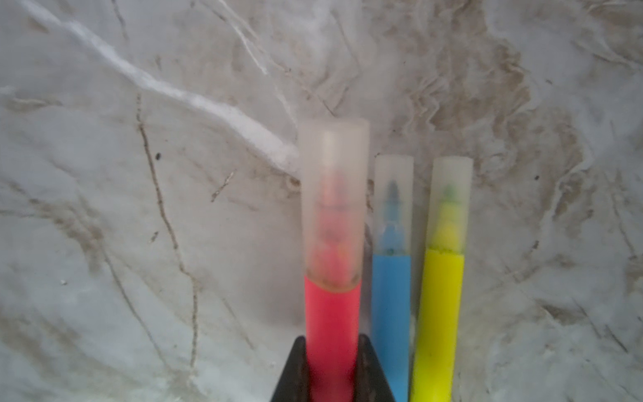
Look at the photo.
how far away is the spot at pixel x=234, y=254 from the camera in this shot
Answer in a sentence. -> The camera is separated from the spot at pixel x=234, y=254 by 11.4 centimeters.
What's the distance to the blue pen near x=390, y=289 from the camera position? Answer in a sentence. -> The blue pen near x=390, y=289 sits 10.4 centimeters from the camera.
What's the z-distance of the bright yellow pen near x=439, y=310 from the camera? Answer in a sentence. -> The depth of the bright yellow pen near x=439, y=310 is 10.6 centimeters.
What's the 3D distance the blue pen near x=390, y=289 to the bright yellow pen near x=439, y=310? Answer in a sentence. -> The 3D distance between the blue pen near x=390, y=289 and the bright yellow pen near x=439, y=310 comes to 2.1 centimeters.
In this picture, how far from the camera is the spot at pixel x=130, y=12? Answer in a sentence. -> The spot at pixel x=130, y=12 lies at roughly 10.9 centimeters from the camera.
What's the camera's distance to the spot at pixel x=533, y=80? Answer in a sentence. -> From the viewpoint of this photo, the spot at pixel x=533, y=80 is 12.1 centimeters away.
